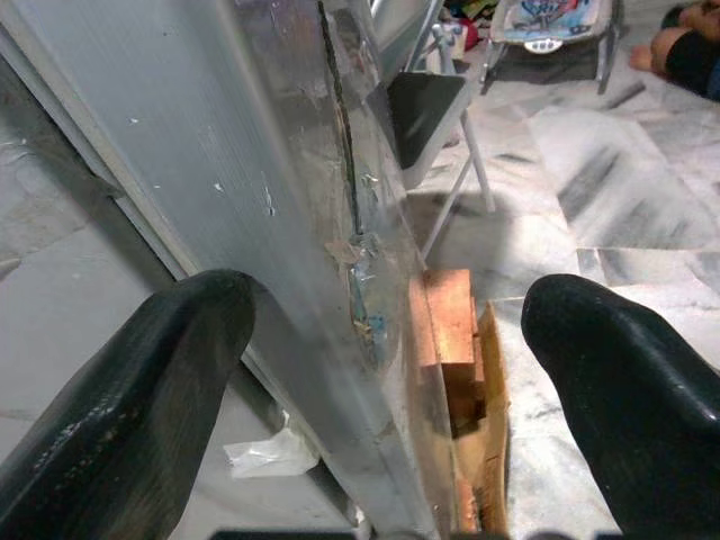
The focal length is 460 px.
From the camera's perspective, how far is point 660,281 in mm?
979

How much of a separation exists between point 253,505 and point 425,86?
3.006 feet

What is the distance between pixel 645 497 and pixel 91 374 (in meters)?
0.080

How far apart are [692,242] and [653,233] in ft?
0.261

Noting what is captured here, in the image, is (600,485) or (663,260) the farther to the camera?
(663,260)

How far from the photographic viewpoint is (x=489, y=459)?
76.2 centimetres

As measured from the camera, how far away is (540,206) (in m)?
1.202

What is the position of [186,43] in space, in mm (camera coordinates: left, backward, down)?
(27, -69, -35)

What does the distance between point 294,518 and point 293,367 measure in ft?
0.479

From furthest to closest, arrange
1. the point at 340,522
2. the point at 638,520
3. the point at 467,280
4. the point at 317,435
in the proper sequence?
the point at 467,280 > the point at 340,522 > the point at 317,435 > the point at 638,520

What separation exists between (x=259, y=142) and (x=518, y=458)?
849mm

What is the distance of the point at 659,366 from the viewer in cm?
6.5

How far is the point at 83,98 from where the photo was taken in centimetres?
7.4

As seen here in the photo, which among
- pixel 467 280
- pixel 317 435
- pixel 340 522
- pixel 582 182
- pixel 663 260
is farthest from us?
pixel 582 182

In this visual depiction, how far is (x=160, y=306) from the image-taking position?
7.3 cm

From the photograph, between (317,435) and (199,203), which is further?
(317,435)

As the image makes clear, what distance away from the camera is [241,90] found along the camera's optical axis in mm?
73

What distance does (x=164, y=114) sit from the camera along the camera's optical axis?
7.5 centimetres

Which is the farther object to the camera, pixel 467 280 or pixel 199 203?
pixel 467 280

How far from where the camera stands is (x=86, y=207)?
87mm

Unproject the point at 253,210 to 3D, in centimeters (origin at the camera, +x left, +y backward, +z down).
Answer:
(2.1, -8.8, -1.1)

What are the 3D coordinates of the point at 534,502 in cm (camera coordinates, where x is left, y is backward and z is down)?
(-28.2, -74.5, 37.8)

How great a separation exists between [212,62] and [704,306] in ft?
3.672
